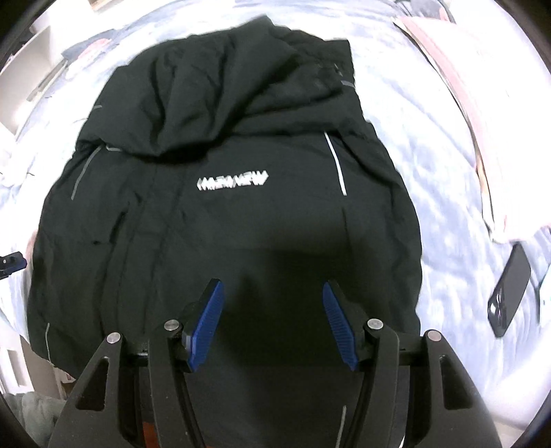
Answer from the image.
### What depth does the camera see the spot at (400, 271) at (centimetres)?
Roughly 17.5 centimetres

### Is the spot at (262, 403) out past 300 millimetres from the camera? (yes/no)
No

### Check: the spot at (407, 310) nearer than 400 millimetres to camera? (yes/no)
Yes

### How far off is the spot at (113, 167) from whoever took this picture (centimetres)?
Roughly 21.9 centimetres

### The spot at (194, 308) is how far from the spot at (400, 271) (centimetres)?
Roughly 17.9 centimetres

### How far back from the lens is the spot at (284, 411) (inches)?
Roughly 5.5 inches

